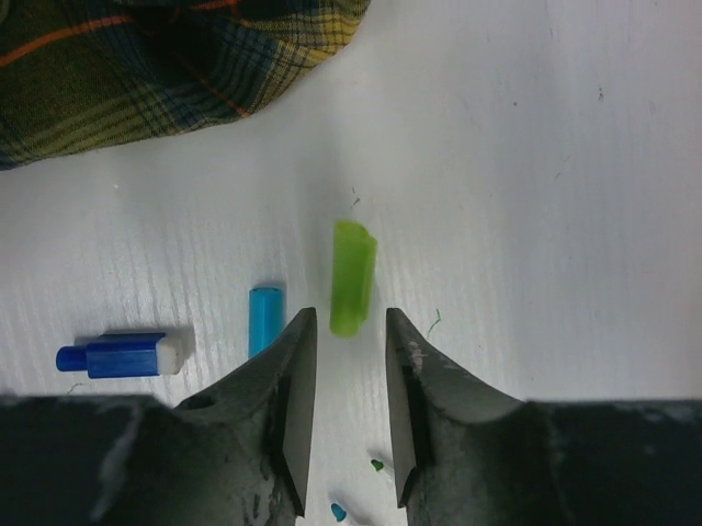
Any idea how far the spot at pixel (405, 366) is from the spot at pixel (666, 162)? Give it in m. A rough figure will do. Return JSON.

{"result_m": 0.15}

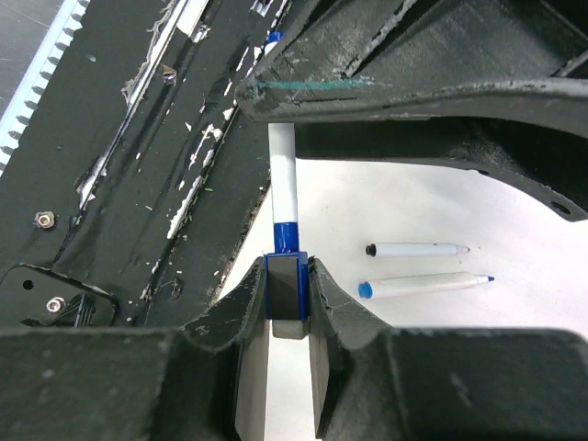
Any idea how far the spot at pixel (3, 133) is from the spot at pixel (379, 61)? Give it in m. A rough figure will do. Return JSON.

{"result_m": 0.24}

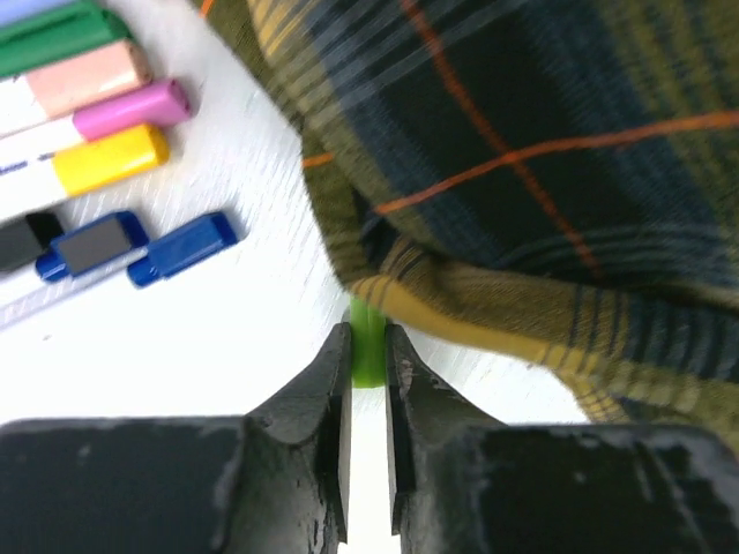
Any idea how far the spot at pixel (617, 297) is from the spot at pixel (642, 171)? Give it in m. A rough figure will do. Return JSON.

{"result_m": 0.03}

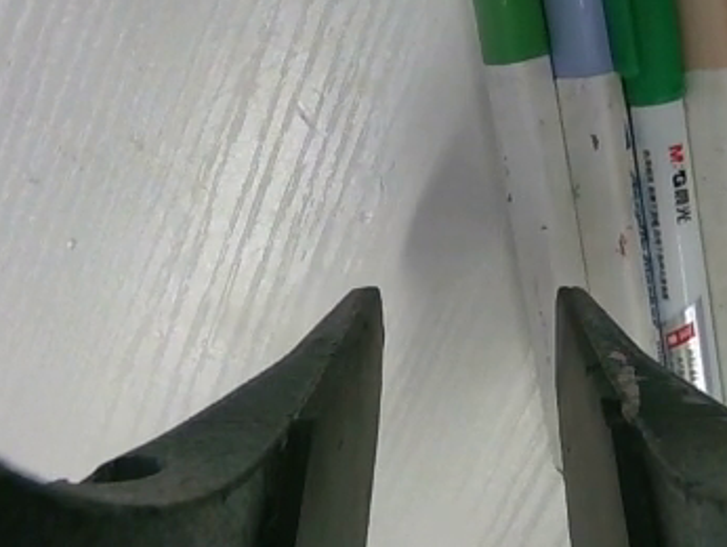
Any idea how far the spot at pixel (248, 476) is from the spot at pixel (719, 45)? Give it in m. A rough figure will do. Return JSON.

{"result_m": 0.11}

